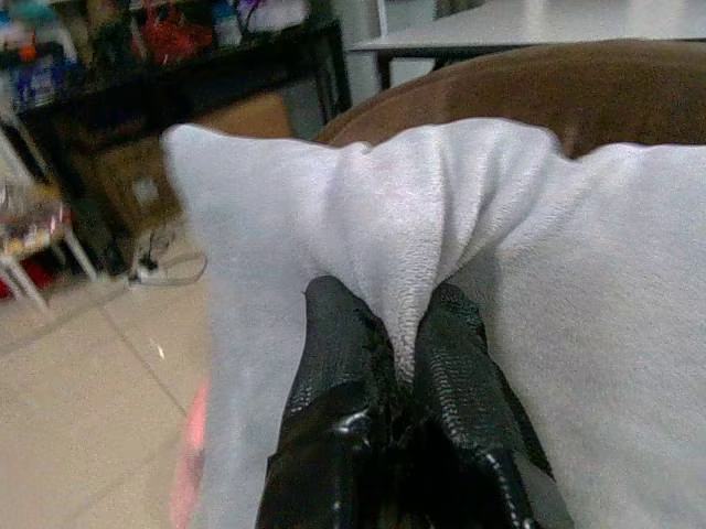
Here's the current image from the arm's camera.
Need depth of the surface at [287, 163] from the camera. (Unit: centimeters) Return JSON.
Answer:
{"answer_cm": 12.4}
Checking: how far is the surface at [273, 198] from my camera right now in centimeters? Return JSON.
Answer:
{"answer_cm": 11.9}
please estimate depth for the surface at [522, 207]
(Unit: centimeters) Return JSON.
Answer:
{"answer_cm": 10.0}
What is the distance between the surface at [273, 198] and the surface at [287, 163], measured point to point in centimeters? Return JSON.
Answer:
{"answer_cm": 1.2}
